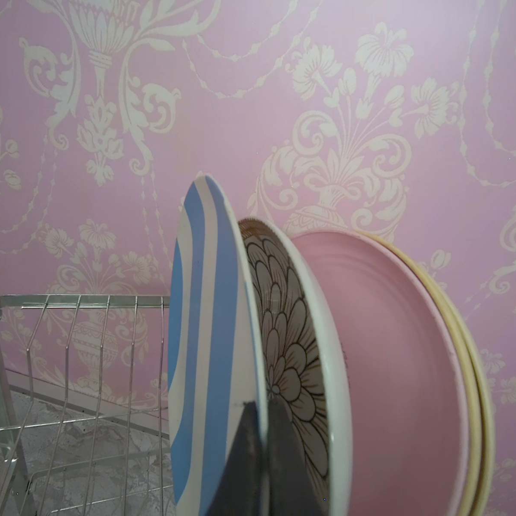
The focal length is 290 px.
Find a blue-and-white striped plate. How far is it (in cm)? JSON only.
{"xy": [214, 346], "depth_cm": 13.7}
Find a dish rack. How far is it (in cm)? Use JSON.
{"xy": [5, 489], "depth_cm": 29.1}
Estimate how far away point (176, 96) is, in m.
0.312
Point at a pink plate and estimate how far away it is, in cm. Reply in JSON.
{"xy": [410, 407], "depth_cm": 15.4}
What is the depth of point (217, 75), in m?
0.299
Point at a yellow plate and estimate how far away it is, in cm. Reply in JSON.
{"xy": [478, 394], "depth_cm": 13.8}
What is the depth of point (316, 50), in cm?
27.9
